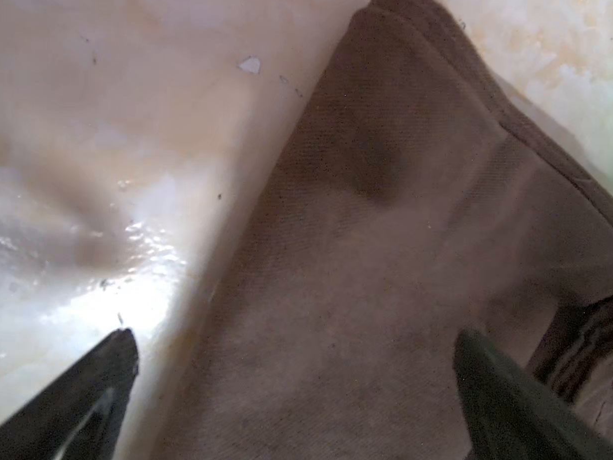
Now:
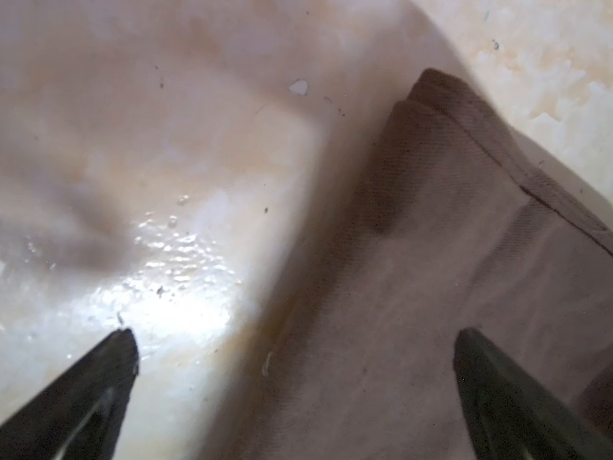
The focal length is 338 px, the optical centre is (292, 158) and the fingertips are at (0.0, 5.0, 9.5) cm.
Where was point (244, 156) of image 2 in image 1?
[192, 138]
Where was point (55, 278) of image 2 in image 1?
out of view
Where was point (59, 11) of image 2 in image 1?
out of view
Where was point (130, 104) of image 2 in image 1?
[58, 81]
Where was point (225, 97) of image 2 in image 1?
[167, 74]
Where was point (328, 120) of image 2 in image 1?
[284, 101]
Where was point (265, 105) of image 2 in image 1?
[213, 83]
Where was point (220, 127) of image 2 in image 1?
[164, 106]
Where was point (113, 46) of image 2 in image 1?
[35, 17]
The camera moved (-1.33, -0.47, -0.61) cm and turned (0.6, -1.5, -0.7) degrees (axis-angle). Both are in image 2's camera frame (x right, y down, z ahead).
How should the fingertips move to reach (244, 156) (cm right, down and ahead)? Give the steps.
Same point in image 1: (192, 138)
Lens distortion: small
Without the rotation = (192, 138) rotated by (-0.6, 1.5, 0.7) degrees = (202, 141)
Disparity in x = 202 - 244 = -42 px
Pixels from centre = 202 - 292 = -90 px
Depth = (focal length * move right - pixels from centre * move ahead) / disparity = (338 * (-1.33) - (-90) * (-0.61)) / (-42) = (-449.54 - 54.9) / (-42) = -504.44 / (-42) = 12.0 cm
Right of the camera = (x - centre x) * depth / focal length = (244 - 292) * 12.0 / 338 = -1.7 cm
Down from the camera = (y - centre y) * depth / focal length = (156 - 158) * 12.0 / 338 = -0.1 cm
Offset = (right, down, depth) - fingertips = (-1.7, -0.1, 12.0) - (0.0, 5.0, 9.5) = (-1.7, -5.1, 2.5) cm
If I closed now, would that point be between the fingertips? no
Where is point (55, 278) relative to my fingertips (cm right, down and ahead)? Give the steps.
Same point in image 1: out of view, so can't triangulate
Depth by eye ~ 10.5 cm
Right of the camera ~ -7.4 cm
Down from the camera ~ 3.5 cm
Offset = (right, down, depth) - fingertips = (-7.4, 3.5, 10.5) - (0.0, 5.0, 9.5) = (-7.4, -1.5, 1.0) cm
If I closed now, would that point be between the fingertips? no
